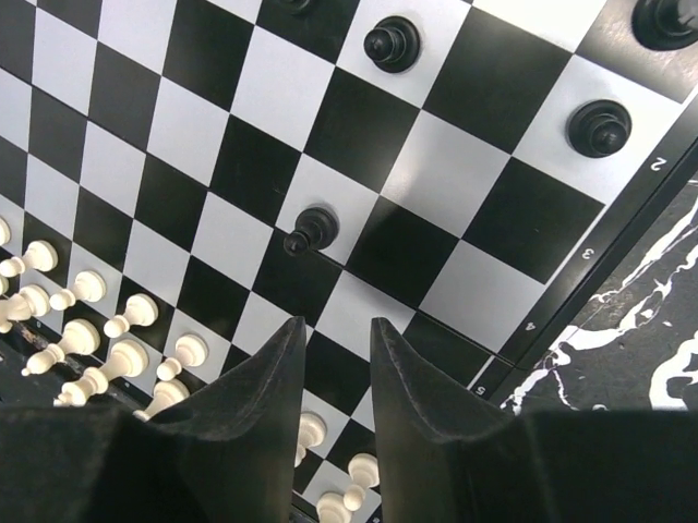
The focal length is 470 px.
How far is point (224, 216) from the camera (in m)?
0.191
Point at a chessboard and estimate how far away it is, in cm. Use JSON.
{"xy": [179, 119], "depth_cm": 18.1}
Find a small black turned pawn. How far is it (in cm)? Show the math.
Position in the image: (313, 234)
Opposite edges: (294, 224), (329, 244)
Apparent size = √((329 − 294)² + (244 − 224)²) = 40 px
True size ≈ 1.5 cm
Distance = focal length × true size ÷ apparent size = 470 × 1.5 ÷ 40 = 17.6 cm
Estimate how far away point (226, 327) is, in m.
0.213
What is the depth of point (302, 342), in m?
0.128
